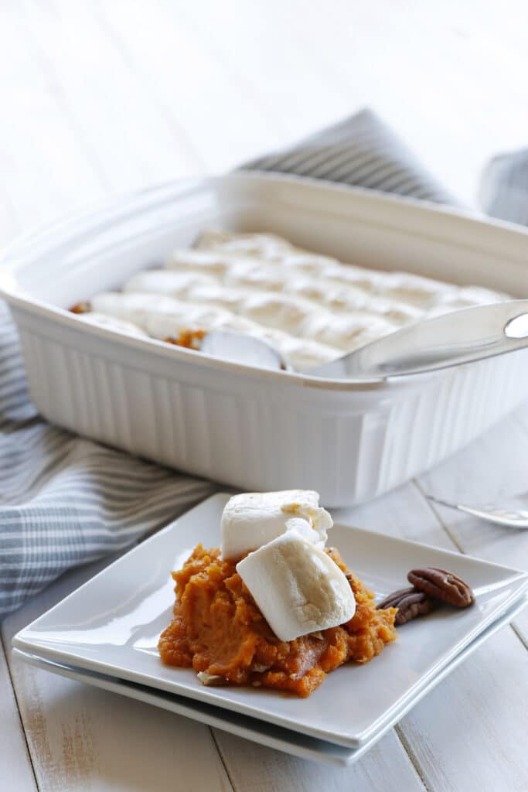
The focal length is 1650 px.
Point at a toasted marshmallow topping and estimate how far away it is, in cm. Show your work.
Position in the image: (278, 298)
Opposite edges: (98, 295), (503, 298)
Apparent size = √((503 - 98)² + (298 - 295)²) = 405 px
Physical size ≈ 21.5 cm
Depth = focal length · physical size / apparent size = 1650 · 21.5 / 405 = 87.6 cm
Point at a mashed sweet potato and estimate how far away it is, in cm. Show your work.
Position in the image: (251, 640)
Opposite edges: (175, 619), (382, 650)
Apparent size = √((382 - 175)² + (650 - 619)²) = 209 px
Physical size ≈ 8.0 cm
Depth = focal length · physical size / apparent size = 1650 · 8.0 / 209 = 63.2 cm
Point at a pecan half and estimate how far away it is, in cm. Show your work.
Position in the image: (441, 586)
Opposite edges: (409, 571), (474, 599)
Apparent size = √((474 - 409)² + (599 - 571)²) = 71 px
Physical size ≈ 2.8 cm
Depth = focal length · physical size / apparent size = 1650 · 2.8 / 71 = 65.1 cm
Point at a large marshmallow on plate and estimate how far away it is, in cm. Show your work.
Position in the image: (297, 586)
Opposite edges: (259, 548), (338, 624)
Apparent size = √((338 - 259)² + (624 - 548)²) = 110 px
Physical size ≈ 4.1 cm
Depth = focal length · physical size / apparent size = 1650 · 4.1 / 110 = 61.5 cm
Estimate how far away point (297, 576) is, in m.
0.62
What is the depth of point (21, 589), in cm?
70.7
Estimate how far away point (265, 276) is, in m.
0.90
